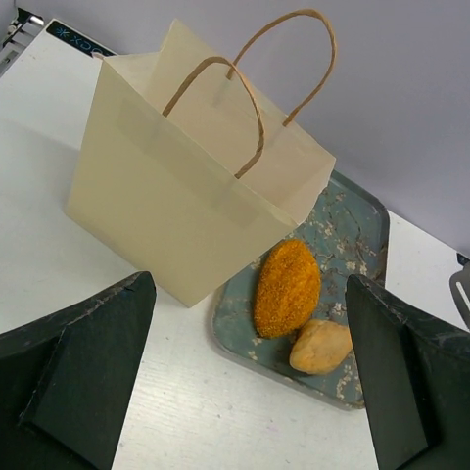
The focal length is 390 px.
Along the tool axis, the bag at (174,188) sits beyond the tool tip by 19.0 cm.
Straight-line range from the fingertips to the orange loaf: 43.1 cm.
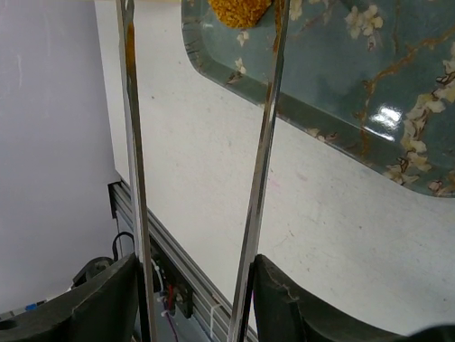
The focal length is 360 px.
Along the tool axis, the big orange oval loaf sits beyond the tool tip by 19.1 cm.
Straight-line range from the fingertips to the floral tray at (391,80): 14.6 cm.
